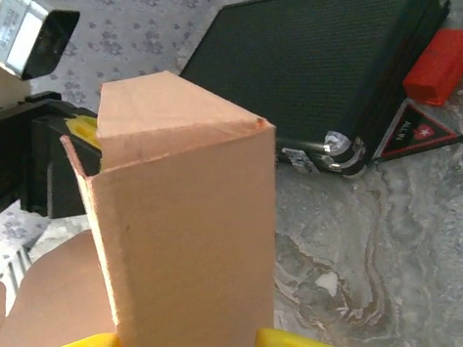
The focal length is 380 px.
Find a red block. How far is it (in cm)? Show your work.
Location: (450, 53)
Edges: (423, 51), (461, 77)
Apparent span = √((461 - 423)² + (77 - 51)²) = 46 px
Physical span ≈ 3.9 cm
Distance = focal length × physical span / apparent span = 380 × 3.9 / 46 = 32.2 cm
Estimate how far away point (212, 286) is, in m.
0.086
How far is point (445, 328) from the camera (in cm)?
26.3
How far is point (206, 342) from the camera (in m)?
0.092
